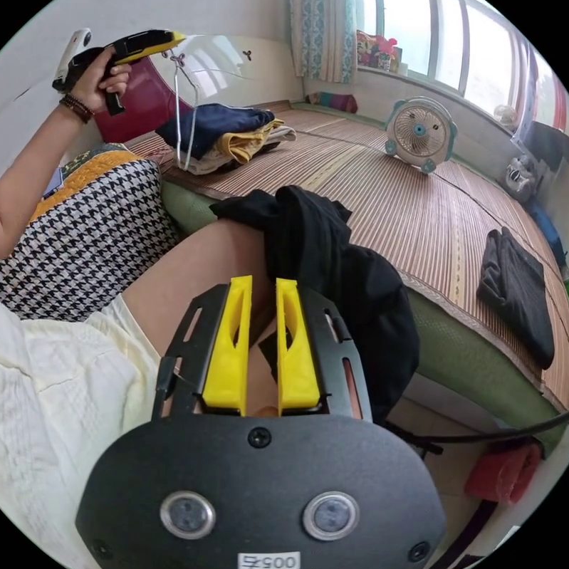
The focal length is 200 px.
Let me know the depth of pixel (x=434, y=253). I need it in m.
Roughly 0.485 m.

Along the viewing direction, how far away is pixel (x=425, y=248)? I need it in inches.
Close to 19.4 in.

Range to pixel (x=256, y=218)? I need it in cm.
Close to 36.7 cm.

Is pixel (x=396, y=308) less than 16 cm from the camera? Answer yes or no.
no

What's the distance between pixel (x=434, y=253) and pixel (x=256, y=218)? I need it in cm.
Roughly 50.6 cm.

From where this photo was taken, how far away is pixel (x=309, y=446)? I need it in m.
Pixel (x=309, y=446) sits about 0.043 m away.

